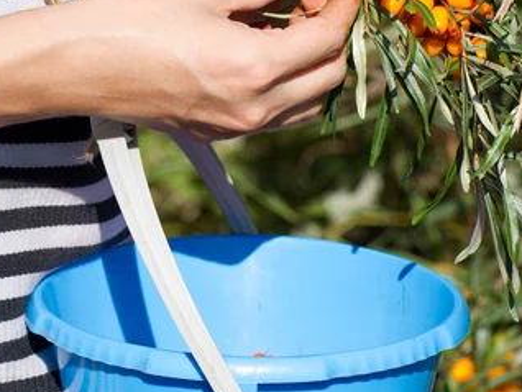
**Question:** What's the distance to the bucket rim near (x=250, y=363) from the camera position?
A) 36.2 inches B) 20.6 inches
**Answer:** A)

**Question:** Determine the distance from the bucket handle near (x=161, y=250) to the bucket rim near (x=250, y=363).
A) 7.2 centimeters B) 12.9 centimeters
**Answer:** A)

